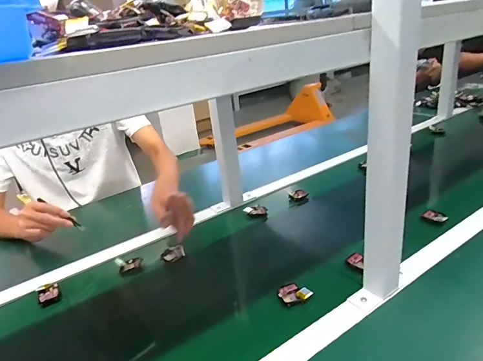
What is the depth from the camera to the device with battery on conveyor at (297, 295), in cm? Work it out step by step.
Edge pixels: (278, 298), (309, 289)
Actual size across the line of sight ≈ 5.3 cm
Size in pixels = √((309 − 278)² + (298 − 289)²) = 32 px
Focal length ≈ 360 px
Depth = focal length × actual size / size in pixels = 360 × 5.3 / 32 = 59.6 cm
